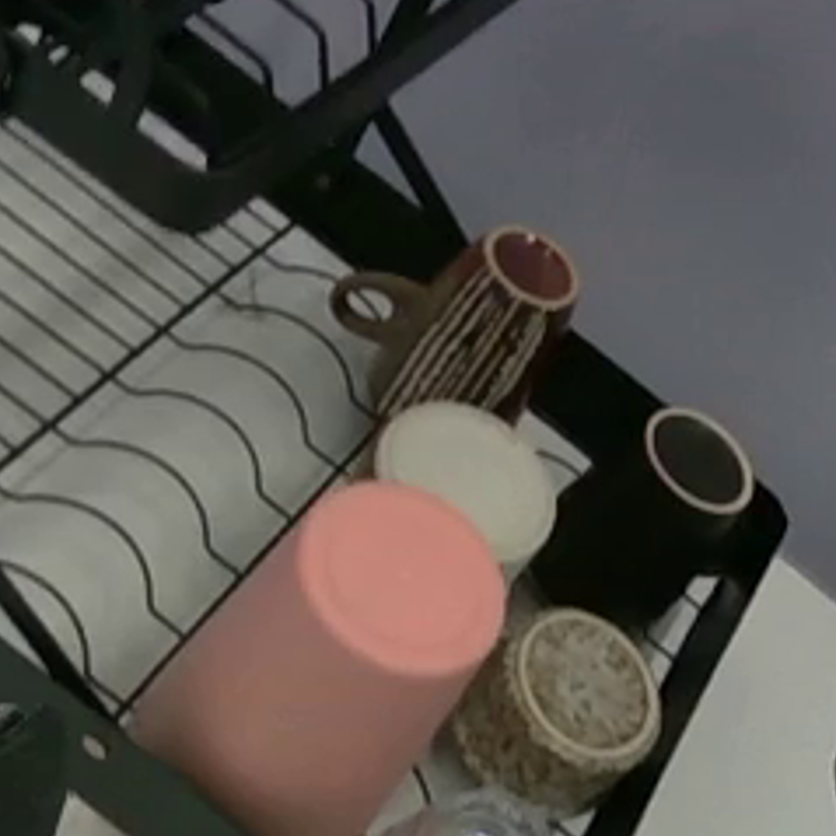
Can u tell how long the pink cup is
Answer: Measured along its longest side, the pink cup is about 11.2 cm.
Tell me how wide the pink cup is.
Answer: For the pink cup, the width is 6.5 cm.
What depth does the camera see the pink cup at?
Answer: The z-distance from the camera to the pink cup is 35.3 cm.
